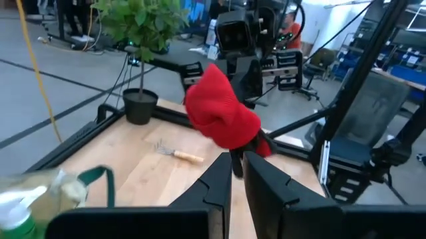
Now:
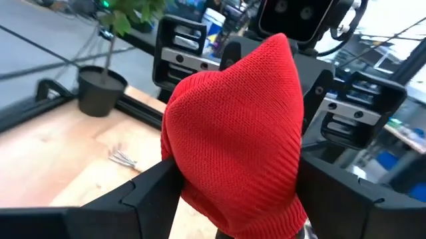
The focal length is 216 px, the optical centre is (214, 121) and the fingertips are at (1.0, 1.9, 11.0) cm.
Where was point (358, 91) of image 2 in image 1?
[285, 59]
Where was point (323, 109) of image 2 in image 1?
[270, 76]
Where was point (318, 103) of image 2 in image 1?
[260, 75]
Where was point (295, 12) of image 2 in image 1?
[234, 38]
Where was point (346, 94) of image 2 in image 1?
[280, 63]
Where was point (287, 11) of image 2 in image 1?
[231, 39]
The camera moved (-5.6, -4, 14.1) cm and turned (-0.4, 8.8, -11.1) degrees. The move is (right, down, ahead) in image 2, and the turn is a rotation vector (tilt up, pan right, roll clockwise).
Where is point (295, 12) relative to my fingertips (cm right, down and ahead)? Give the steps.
Match in image 1: (234, 38)
Lens distortion: small
Without the rotation = (234, 38) rotated by (0.4, -8.8, 11.1) degrees = (217, 39)
Shift in x = 217 - 295 = -78 px
Pixels from centre = 217 - 214 = 3 px
Depth = (focal length * move right - pixels from centre * move ahead) / shift = (216 * (-5.6) - 3 * 14.1) / (-78) = (-1209.6 - 42.3) / (-78) = -1251.9 / (-78) = 16.1 cm
Right of the camera = (x - centre x) * depth / focal length = (295 - 214) * 16.1 / 216 = 6.0 cm
Down from the camera = (y - centre y) * depth / focal length = (12 - 121) * 16.1 / 216 = -8.1 cm
Offset = (right, down, depth) - fingertips = (6.0, -8.1, 16.1) - (1.0, 1.9, 11.0) = (5.0, -10.0, 5.1) cm
Between the fingers? no
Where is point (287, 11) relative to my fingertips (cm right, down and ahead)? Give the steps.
Match in image 1: (231, 39)
Lens distortion: small
Without the rotation = (231, 39) rotated by (0.4, -8.8, 11.1) degrees = (214, 39)
Shift in x = 214 - 287 = -73 px
Pixels from centre = 214 - 214 = 0 px
Depth = (focal length * move right - pixels from centre * move ahead) / shift = (216 * (-5.6) - 0 * 14.1) / (-73) = (-1209.6 - 0) / (-73) = -1209.6 / (-73) = 16.6 cm
Right of the camera ~ 5.7 cm
Down from the camera ~ -8.6 cm
Offset = (right, down, depth) - fingertips = (5.7, -8.6, 16.6) - (1.0, 1.9, 11.0) = (4.7, -10.5, 5.6) cm
Between the fingers? no
